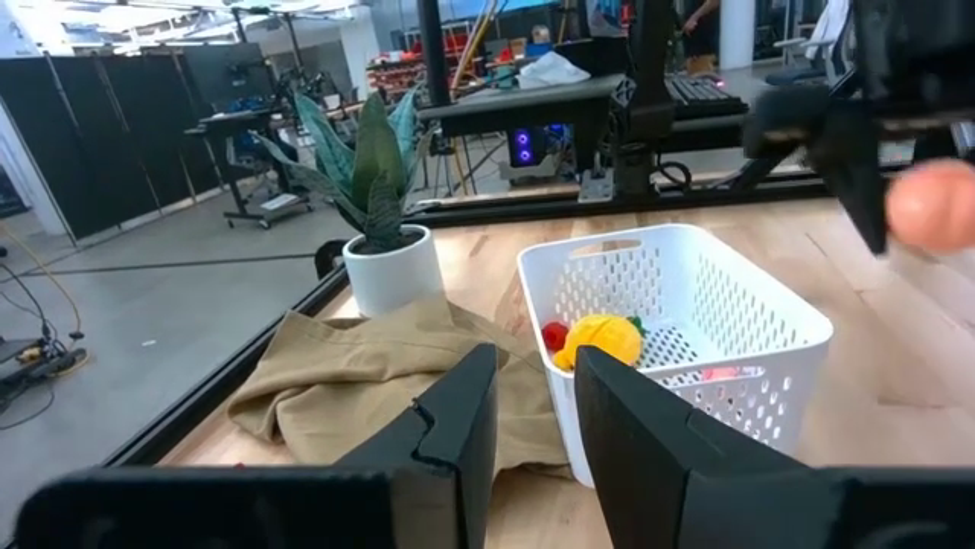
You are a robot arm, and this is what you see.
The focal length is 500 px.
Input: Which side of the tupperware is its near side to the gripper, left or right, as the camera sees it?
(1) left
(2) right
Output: (1)
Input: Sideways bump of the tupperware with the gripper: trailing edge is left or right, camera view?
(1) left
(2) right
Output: (1)
